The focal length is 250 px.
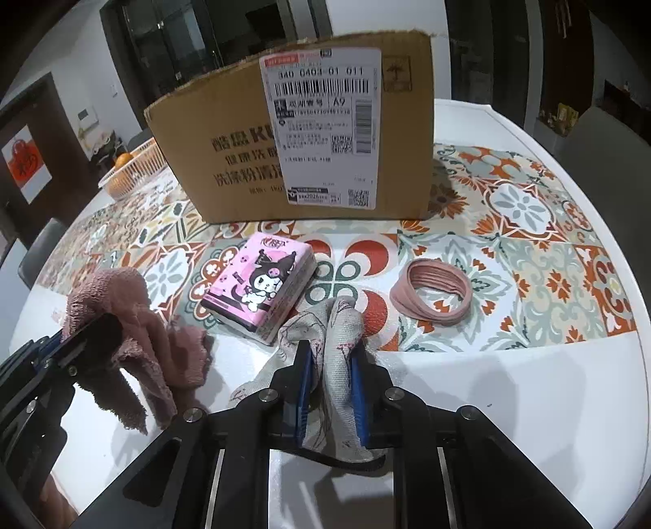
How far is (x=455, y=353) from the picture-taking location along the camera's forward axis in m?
0.128

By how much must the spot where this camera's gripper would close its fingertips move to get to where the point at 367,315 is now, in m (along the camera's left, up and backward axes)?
(-0.023, 0.015, -0.025)

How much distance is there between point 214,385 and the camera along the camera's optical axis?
0.142 m

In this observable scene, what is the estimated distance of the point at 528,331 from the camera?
0.402 feet

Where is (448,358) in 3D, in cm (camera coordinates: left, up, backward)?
(-6.8, -4.5, -12.7)

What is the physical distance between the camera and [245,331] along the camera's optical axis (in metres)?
0.143

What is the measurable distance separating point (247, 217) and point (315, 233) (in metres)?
0.075

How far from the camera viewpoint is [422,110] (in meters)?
0.118

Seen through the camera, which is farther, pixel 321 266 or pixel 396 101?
pixel 321 266

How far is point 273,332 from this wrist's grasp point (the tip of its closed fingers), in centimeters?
4.0

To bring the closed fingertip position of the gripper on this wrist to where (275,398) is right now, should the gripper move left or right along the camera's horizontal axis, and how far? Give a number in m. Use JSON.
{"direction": "left", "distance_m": 0.018}

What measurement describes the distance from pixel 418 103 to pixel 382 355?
15.1 cm

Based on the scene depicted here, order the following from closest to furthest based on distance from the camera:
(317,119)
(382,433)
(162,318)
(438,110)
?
(382,433) < (317,119) < (162,318) < (438,110)

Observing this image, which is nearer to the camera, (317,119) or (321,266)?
(317,119)

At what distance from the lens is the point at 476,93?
207.1 cm

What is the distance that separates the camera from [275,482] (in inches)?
3.96

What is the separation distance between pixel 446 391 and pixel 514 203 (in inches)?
7.78

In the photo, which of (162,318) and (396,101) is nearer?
(396,101)

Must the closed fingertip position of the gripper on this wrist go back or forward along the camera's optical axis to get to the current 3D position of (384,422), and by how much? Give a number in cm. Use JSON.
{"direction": "back", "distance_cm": 6.4}

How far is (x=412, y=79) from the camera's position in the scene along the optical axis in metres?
0.103

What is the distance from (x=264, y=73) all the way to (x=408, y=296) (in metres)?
0.163

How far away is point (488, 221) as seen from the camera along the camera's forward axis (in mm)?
182

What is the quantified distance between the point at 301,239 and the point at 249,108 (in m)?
0.113

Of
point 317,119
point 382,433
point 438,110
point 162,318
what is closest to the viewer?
point 382,433

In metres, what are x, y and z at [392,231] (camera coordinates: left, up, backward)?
(-0.051, 0.039, -0.194)

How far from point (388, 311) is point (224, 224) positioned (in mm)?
191

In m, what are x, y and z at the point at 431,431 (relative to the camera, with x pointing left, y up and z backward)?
(-0.028, -0.042, -0.056)
